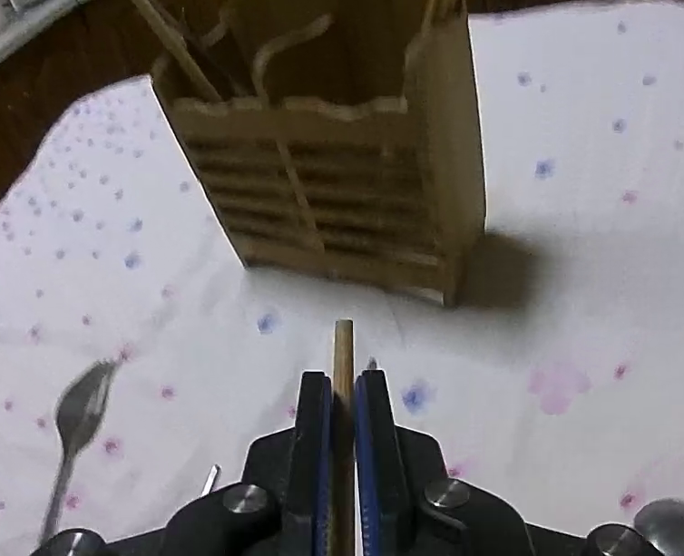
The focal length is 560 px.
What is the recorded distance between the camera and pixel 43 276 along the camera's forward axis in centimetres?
39.2

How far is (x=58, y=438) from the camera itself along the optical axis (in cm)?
27.7

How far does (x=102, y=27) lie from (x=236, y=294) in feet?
4.447

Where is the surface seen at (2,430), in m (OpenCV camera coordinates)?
(-0.208, 0.097, 0.290)

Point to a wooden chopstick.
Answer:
(343, 356)

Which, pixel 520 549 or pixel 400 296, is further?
pixel 400 296

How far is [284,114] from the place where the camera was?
0.772ft

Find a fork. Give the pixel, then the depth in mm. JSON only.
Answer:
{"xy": [78, 427], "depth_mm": 279}

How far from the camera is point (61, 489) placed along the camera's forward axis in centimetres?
25.3

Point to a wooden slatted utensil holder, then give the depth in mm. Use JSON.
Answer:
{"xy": [350, 184], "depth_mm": 253}

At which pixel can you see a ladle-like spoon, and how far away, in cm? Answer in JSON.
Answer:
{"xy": [677, 533], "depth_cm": 16.9}

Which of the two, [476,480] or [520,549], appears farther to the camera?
[476,480]

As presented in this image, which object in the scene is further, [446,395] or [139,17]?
[139,17]

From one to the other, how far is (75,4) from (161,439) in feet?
4.764

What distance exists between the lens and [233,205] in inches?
11.92

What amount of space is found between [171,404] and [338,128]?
165 millimetres

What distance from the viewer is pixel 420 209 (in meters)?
0.244

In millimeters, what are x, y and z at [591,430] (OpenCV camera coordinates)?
(105, 66, 214)

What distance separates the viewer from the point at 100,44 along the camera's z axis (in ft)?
4.496

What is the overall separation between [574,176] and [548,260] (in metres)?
0.076

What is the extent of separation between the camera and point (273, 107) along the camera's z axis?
23.6 centimetres
